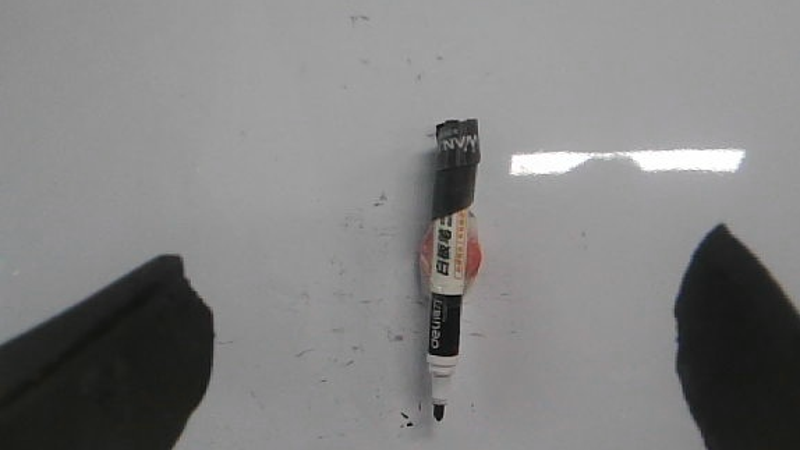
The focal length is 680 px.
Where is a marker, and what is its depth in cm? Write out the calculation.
Pixel: (459, 156)
Edge pixels: (453, 372), (457, 120)
Apparent size = √((457 - 453)² + (372 - 120)²) = 252 px
True size ≈ 11.6 cm
Distance from the camera = focal length · true size / apparent size = 680 · 11.6 / 252 = 31.3 cm
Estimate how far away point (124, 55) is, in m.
0.35
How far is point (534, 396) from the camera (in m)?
0.34
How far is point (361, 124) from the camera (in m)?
0.35
